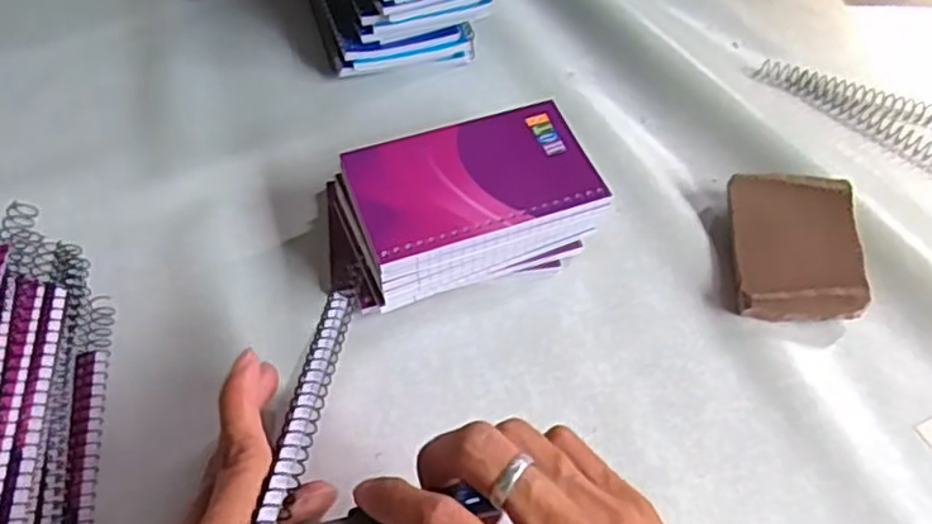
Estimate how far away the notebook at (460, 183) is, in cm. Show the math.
Edges: (357, 213), (580, 145)
Actual size ~ 12.7 cm
Size in pixels = sqrt((580 - 357)**2 + (213 - 145)**2) = 233 px
Focal length ~ 770 px
Depth = focal length * actual size / size in pixels = 770 * 12.7 / 233 = 42.0 cm
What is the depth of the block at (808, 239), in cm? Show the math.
Edges: (798, 175), (798, 320)
Actual size ~ 8.1 cm
Size in pixels = 320 - 175 = 145 px
Depth = focal length * actual size / size in pixels = 770 * 8.1 / 145 = 43.0 cm
